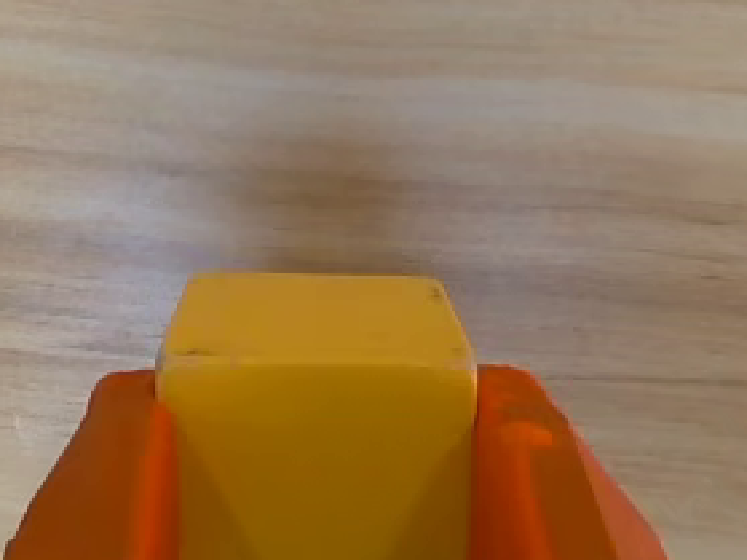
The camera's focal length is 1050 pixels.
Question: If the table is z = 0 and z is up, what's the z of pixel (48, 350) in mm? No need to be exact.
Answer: 0 mm

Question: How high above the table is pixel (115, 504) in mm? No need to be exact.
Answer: 125 mm

